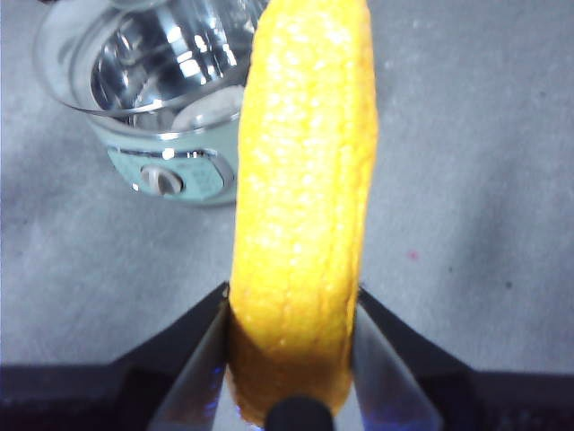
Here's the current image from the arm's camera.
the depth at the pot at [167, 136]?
Approx. 0.349 m
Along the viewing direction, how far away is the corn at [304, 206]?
Approx. 0.097 m
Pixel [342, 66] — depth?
Approx. 0.097 m
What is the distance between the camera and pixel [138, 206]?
Approx. 0.478 m
